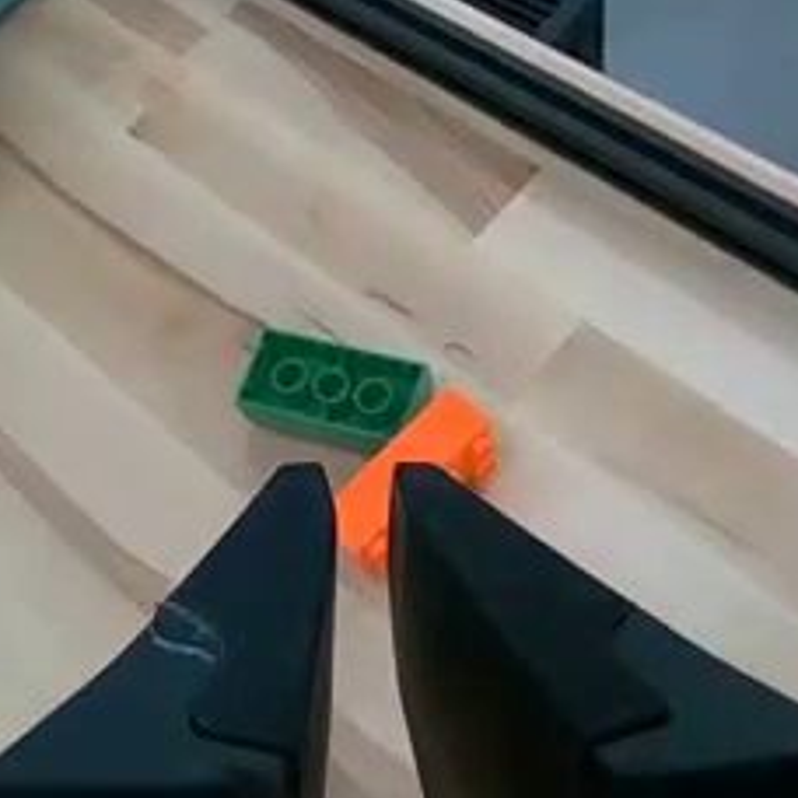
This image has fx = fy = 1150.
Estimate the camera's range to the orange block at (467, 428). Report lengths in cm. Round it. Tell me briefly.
The orange block at (467, 428) lies at roughly 38 cm from the camera.

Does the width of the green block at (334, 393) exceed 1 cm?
yep

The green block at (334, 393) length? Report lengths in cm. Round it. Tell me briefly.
The span of the green block at (334, 393) along its longest direction is 6 cm.

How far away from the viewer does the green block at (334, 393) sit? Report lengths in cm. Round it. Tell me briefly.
The camera is separated from the green block at (334, 393) by 41 cm.

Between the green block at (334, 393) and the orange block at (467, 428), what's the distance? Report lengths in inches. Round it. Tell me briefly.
The green block at (334, 393) and the orange block at (467, 428) are 2 in apart.

